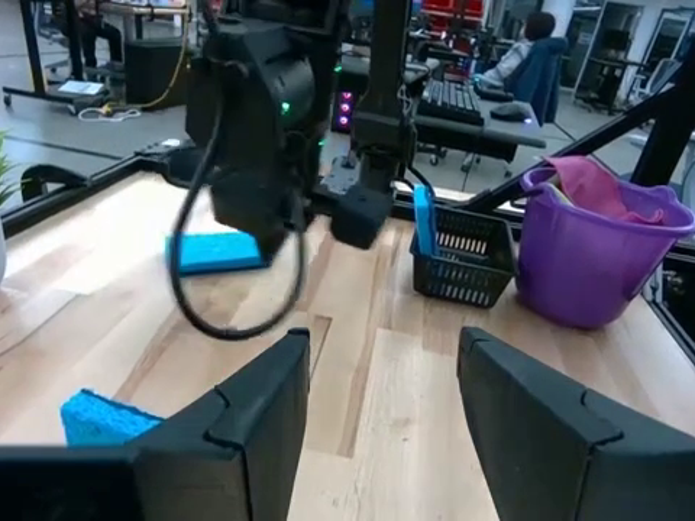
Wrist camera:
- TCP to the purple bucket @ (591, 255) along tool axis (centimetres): 31.9
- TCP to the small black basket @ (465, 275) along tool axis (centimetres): 35.8
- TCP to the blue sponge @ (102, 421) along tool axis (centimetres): 9.9
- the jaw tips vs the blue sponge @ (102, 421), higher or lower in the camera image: higher
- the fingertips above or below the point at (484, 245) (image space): below
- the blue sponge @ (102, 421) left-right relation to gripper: left
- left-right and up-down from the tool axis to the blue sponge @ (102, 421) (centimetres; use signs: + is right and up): (-13.5, -10.1)
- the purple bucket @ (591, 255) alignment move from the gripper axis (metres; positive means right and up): (+0.219, -0.086)
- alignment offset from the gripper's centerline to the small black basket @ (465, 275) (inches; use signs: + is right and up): (+4.4, -4.8)
